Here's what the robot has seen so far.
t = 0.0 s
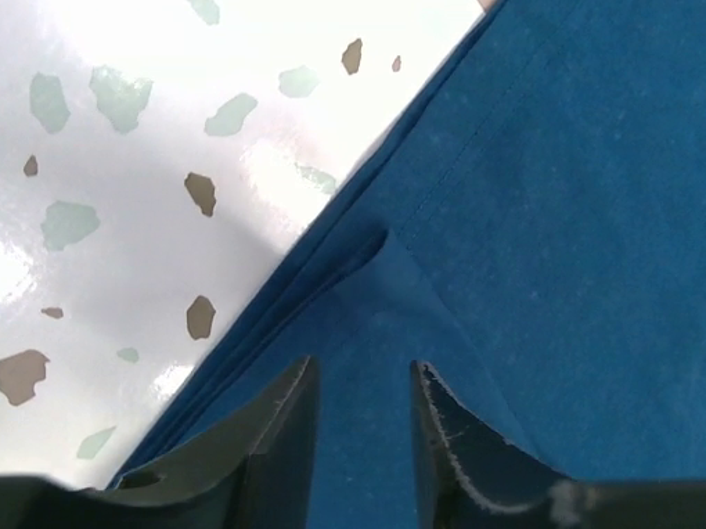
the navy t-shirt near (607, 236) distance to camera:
8.1 inches
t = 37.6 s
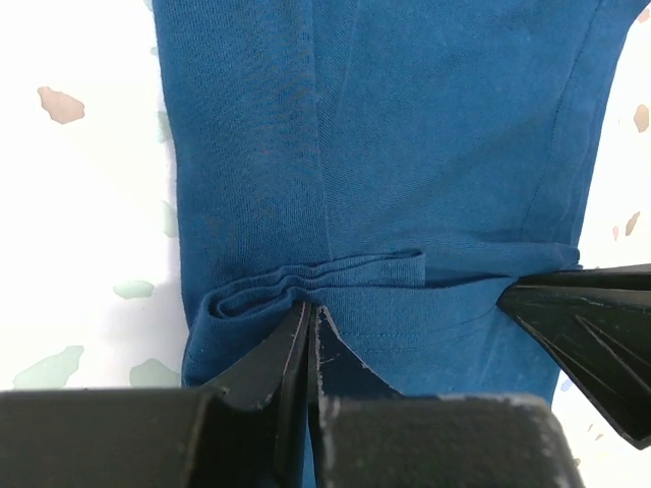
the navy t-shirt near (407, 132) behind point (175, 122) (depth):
1.6 inches
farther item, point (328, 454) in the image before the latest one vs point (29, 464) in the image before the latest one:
Point (328, 454) in the image before the latest one
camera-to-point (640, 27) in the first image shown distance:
7.5 inches
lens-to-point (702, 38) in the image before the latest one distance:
7.8 inches
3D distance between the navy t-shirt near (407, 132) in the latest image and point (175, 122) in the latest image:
3.4 inches
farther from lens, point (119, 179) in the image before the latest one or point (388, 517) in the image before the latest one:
Point (388, 517) in the image before the latest one
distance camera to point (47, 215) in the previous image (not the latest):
5.9 inches
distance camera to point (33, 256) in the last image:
4.4 inches
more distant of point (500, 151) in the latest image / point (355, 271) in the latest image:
Point (500, 151) in the latest image
